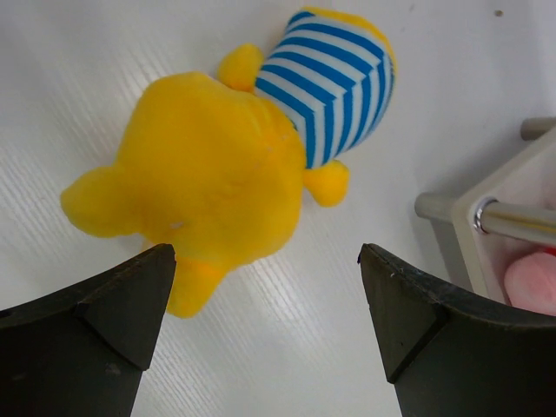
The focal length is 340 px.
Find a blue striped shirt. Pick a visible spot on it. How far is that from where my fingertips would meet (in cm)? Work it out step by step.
Where the fingertips would meet: pixel (267, 250), depth ≈ 14.9 cm
Blue striped shirt: pixel (328, 71), depth ≈ 17.8 cm
Forward = object depth − fingertip depth = 17.8 − 14.9 = 2.9 cm
Right of the fingertips ≈ 3.1 cm
Down from the fingertips ≈ -9.1 cm
Total distance = √(forward² + right² + down²) = √(2.9² + 3.1² + (-9.1)²) = 10.0 cm
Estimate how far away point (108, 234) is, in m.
0.173
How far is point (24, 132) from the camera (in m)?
0.197
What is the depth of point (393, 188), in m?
0.306
